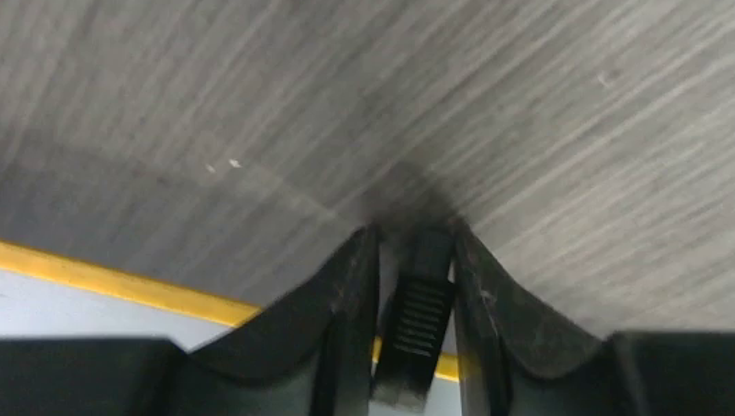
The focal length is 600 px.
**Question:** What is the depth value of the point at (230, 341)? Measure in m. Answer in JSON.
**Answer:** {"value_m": 0.083}

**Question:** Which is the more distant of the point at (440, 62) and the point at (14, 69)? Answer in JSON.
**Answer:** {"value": "point at (14, 69)"}

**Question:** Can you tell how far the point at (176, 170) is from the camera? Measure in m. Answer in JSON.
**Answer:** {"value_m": 0.146}

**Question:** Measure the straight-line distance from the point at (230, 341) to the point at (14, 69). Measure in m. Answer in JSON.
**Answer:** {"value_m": 0.090}

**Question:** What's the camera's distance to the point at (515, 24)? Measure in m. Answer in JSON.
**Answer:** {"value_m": 0.104}

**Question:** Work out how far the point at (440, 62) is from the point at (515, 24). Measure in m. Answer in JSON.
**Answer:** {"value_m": 0.016}

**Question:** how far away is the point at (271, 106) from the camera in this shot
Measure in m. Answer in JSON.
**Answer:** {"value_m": 0.127}

